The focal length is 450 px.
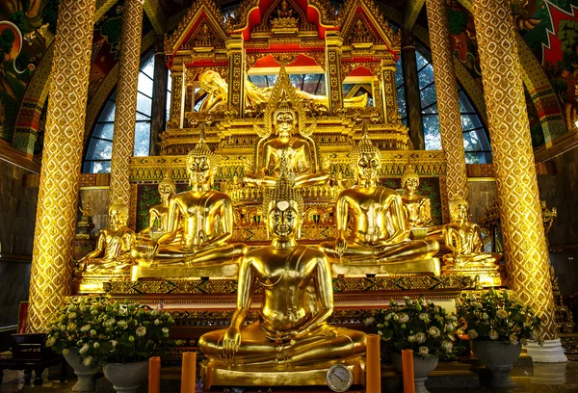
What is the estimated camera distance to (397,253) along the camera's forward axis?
383cm

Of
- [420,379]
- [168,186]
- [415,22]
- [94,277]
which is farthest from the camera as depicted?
[415,22]

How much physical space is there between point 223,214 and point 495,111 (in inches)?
125

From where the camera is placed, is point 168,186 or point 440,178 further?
point 440,178

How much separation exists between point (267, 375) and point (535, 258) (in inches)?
129

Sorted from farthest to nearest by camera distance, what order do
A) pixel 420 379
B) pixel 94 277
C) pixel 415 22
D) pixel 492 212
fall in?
pixel 415 22 → pixel 492 212 → pixel 94 277 → pixel 420 379

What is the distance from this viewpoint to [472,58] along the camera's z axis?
10281 mm

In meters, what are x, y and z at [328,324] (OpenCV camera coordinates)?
(0.27, 0.87, 3.07)

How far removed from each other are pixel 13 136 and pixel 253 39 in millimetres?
4829

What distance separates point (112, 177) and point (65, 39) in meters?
2.25

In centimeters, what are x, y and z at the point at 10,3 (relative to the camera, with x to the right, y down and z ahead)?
(-440, -305, 711)

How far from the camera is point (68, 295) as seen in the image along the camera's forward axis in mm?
4773

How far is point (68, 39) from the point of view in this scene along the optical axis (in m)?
5.28

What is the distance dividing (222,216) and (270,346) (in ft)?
6.40

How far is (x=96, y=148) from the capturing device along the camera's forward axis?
1104cm

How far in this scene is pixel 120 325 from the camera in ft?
9.16

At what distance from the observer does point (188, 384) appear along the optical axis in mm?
1978

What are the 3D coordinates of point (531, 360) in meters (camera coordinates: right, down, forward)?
(2.01, 1.37, 3.74)

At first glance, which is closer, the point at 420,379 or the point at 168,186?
the point at 420,379

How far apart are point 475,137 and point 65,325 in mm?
10482

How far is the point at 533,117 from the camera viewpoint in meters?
8.60

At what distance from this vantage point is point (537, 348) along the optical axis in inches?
166
